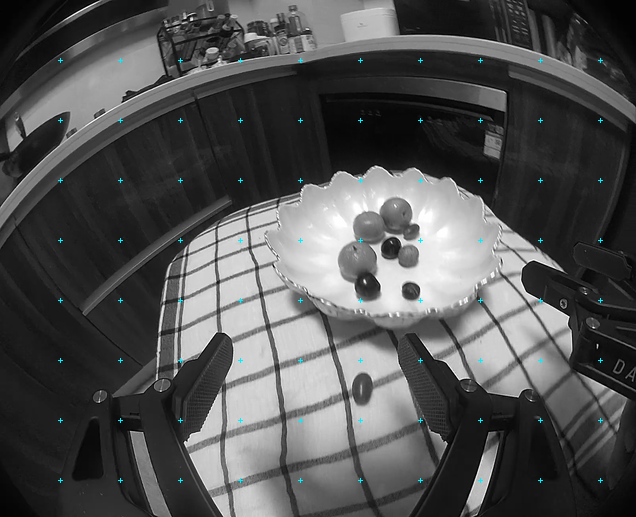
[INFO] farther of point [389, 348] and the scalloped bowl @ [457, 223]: the scalloped bowl @ [457, 223]
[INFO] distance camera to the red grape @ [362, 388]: 19 centimetres
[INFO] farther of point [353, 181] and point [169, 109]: point [169, 109]
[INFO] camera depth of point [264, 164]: 72 centimetres
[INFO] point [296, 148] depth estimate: 77 centimetres
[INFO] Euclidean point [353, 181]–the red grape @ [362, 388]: 30 centimetres
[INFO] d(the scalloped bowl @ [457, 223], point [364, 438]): 29 centimetres
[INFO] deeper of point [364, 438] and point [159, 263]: point [159, 263]
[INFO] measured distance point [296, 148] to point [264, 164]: 14 centimetres
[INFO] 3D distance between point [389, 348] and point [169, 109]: 68 centimetres
